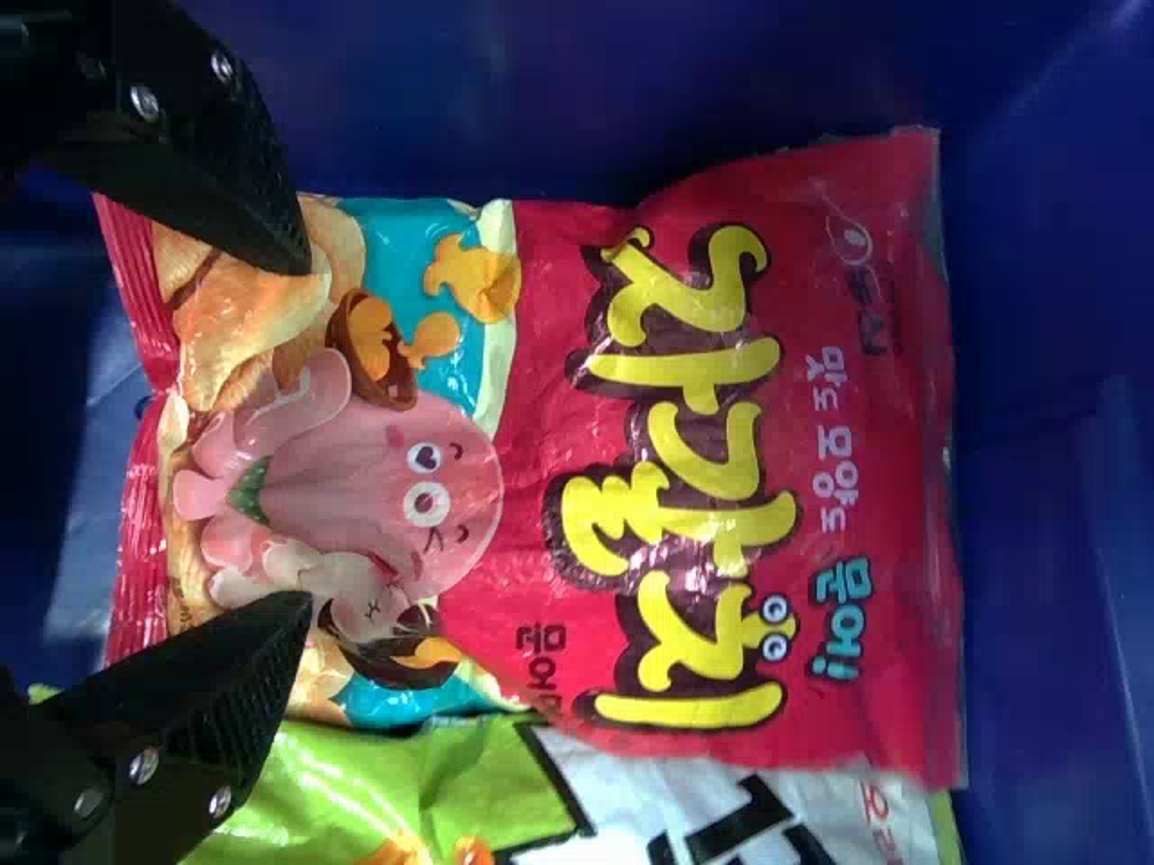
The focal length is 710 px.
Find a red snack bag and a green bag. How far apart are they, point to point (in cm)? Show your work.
Red snack bag: at (541, 451), depth ≈ 17.1 cm
Green bag: at (343, 792), depth ≈ 16.8 cm
Difference in the image plane ≈ 9.4 cm
Depth difference = 17.1 − 16.8 = 0.3 cm
Total distance = √(difference in the image plane² + depth difference²) = √(9.4² + 0.3²) = 9.4 cm
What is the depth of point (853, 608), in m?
0.172
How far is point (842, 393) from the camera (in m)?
0.173
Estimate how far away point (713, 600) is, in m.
0.168
